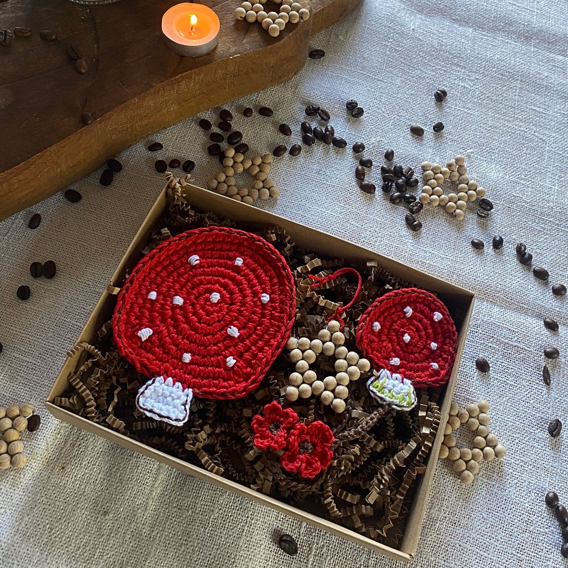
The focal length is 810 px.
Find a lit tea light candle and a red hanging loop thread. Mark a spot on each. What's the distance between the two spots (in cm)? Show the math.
Lit tea light candle: at (190, 29), depth ≈ 53.0 cm
Red hanging loop thread: at (334, 277), depth ≈ 50.8 cm
Gap across the image ≈ 18.7 cm
Depth gap = 53.0 - 50.8 = 2.2 cm
Distance = √(gap across the image² + depth gap²) = √(18.7² + 2.2²) = 18.8 cm
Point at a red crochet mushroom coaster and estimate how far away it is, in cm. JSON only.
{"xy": [204, 318], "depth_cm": 47.2}
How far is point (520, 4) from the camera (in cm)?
68.6
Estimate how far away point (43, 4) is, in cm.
53.4
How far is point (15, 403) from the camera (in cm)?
50.5
